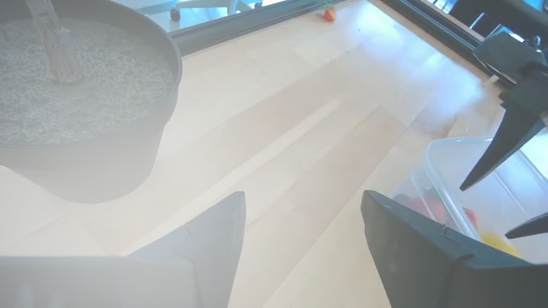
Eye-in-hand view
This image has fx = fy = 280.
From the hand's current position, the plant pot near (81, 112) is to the left.
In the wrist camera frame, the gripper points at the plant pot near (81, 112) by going up.
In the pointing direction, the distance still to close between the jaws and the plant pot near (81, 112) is 0.056 m.
